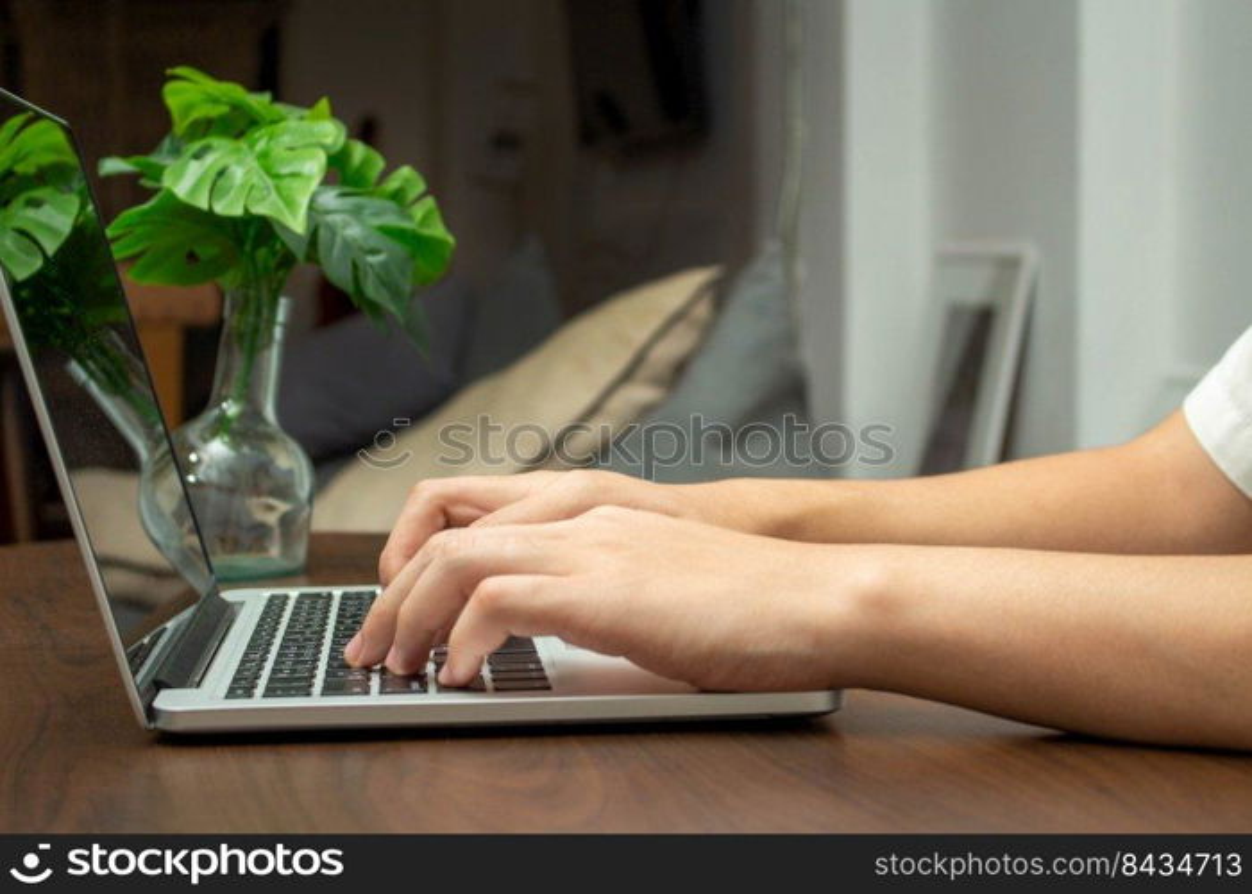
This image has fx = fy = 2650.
the glass vase at (249, 451) real-world length ... 0.5 feet.
distance from the beige cushion at (535, 401) to the glass vase at (249, 451) ... 2.9 feet.
